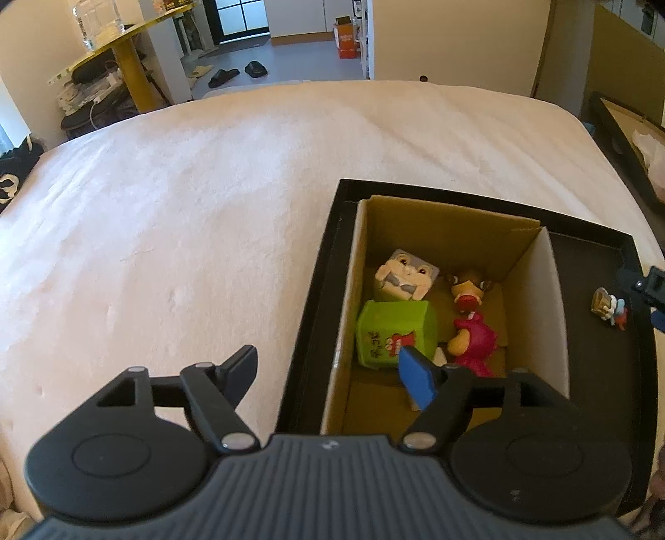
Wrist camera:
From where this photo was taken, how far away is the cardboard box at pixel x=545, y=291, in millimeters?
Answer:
196 mm.
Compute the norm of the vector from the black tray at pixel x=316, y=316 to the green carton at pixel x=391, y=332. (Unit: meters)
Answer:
0.095 m.
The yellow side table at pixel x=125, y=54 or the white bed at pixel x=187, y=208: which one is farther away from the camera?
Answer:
The yellow side table.
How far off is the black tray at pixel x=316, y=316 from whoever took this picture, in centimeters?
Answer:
28.8 cm.
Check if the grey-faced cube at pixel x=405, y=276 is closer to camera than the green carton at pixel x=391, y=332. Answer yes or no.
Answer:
No.
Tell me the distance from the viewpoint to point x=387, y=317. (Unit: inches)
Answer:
8.6 in.
